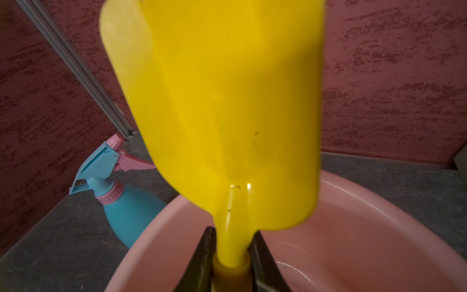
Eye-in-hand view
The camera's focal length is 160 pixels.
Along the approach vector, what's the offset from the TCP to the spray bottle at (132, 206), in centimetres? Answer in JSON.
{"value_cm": 11.0}
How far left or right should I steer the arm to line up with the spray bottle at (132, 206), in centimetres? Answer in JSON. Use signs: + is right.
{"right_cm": -14.4}
